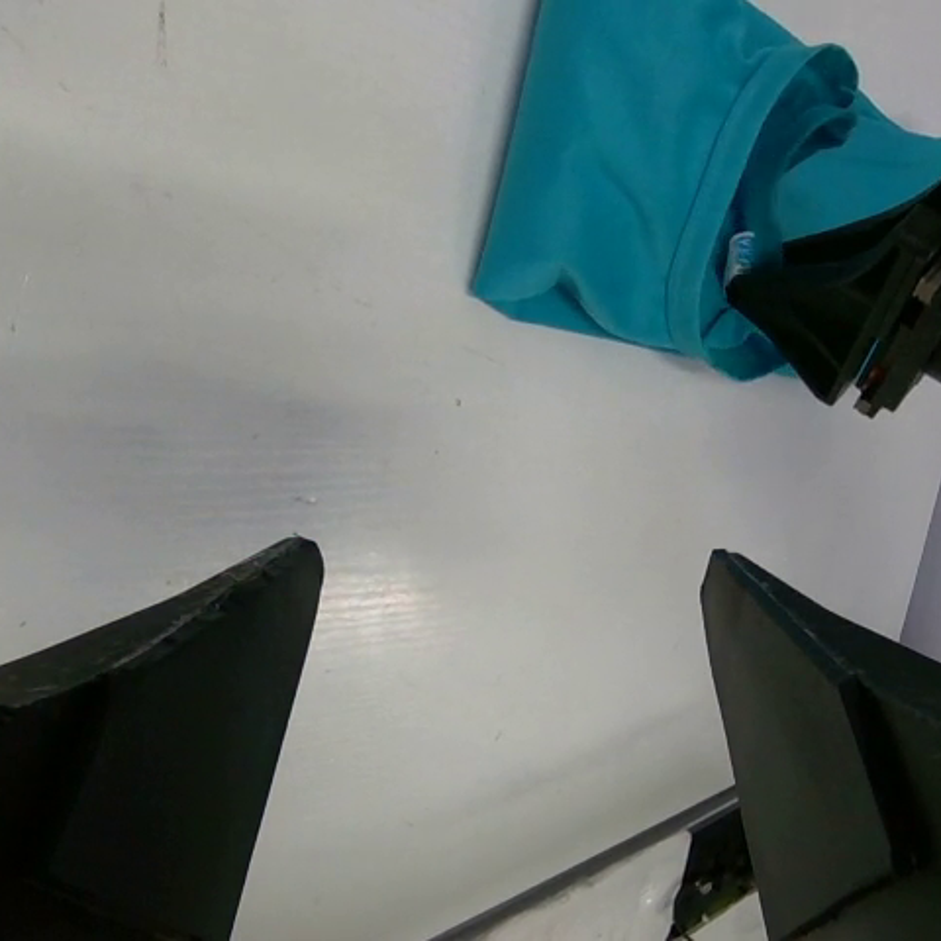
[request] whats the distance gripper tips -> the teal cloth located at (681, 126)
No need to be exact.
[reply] Around 25 cm, I'd say.
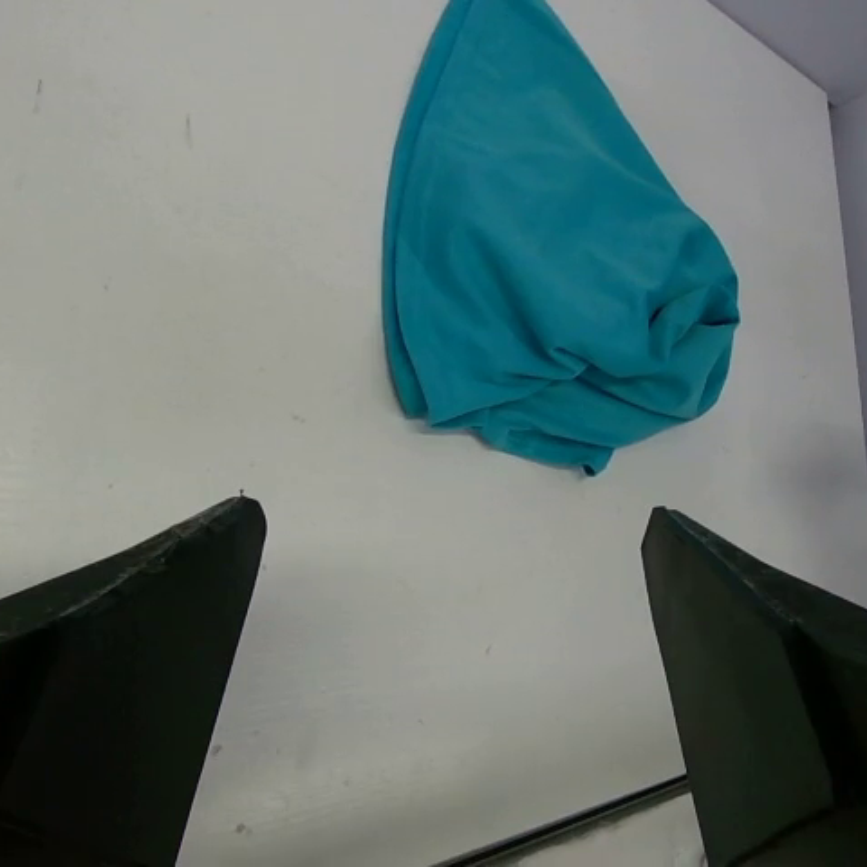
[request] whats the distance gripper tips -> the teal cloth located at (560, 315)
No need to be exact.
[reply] Around 29 cm, I'd say.
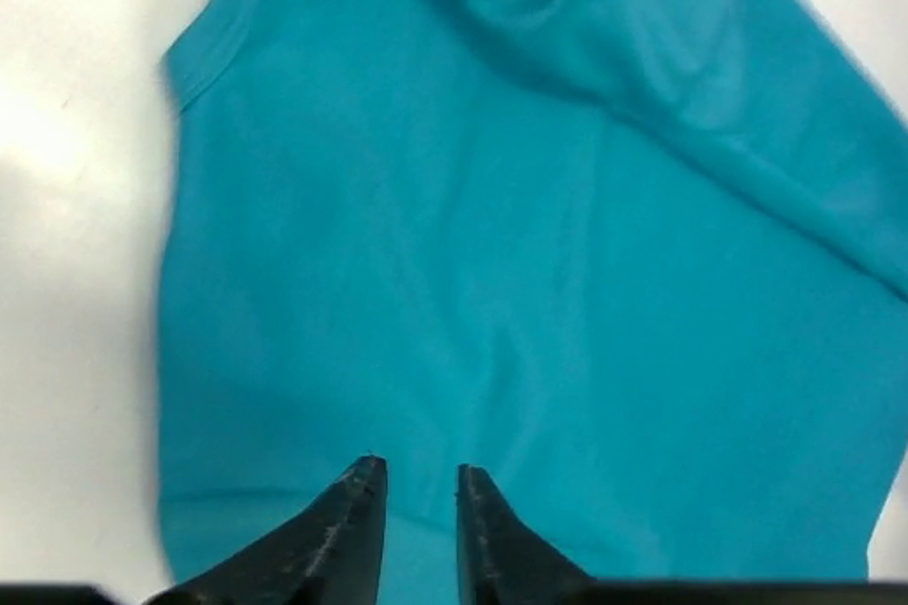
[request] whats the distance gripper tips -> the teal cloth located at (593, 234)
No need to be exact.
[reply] Around 20 cm, I'd say.
